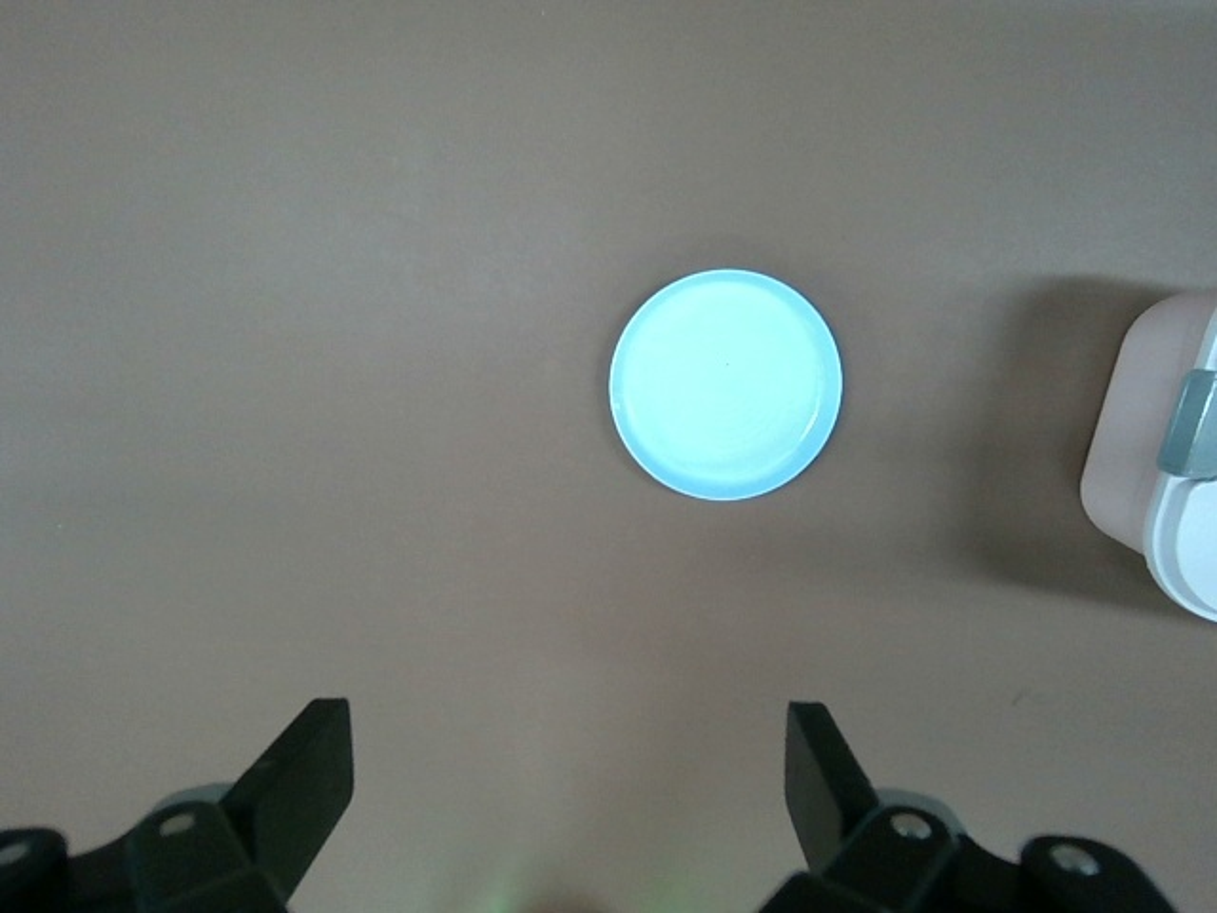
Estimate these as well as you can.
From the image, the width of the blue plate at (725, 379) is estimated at 18.6 centimeters.
